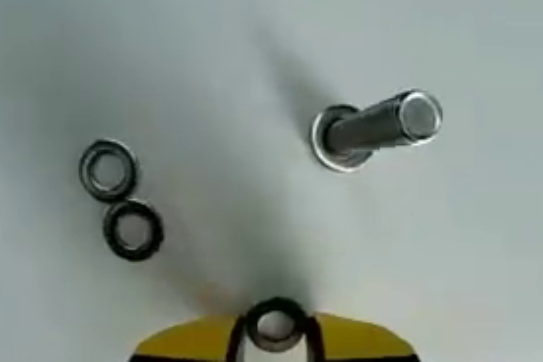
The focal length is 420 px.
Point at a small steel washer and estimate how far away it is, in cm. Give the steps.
Position in the image: (107, 148)
Endpoints: (108, 140), (108, 201)
Span in pixels = 201 - 140 = 61 px
Actual span: about 1.9 cm
Depth = focal length * actual span / span in pixels = 420 * 1.9 / 61 = 13.1 cm
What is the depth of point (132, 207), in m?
0.122
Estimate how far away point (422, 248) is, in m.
0.125
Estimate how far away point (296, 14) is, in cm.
12.8
